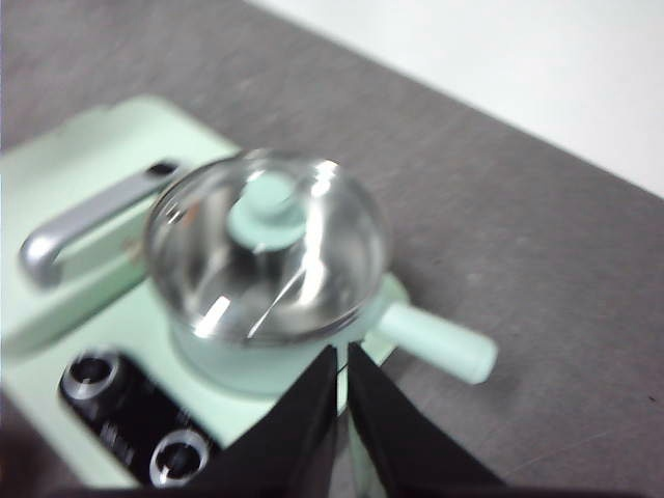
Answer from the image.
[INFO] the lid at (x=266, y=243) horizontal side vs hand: left
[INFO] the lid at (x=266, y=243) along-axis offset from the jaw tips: 0.157 meters
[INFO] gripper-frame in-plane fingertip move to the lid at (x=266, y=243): left 0.045 meters, down 0.026 meters
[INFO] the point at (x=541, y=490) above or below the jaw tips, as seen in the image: below
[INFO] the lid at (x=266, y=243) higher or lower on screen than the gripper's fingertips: higher
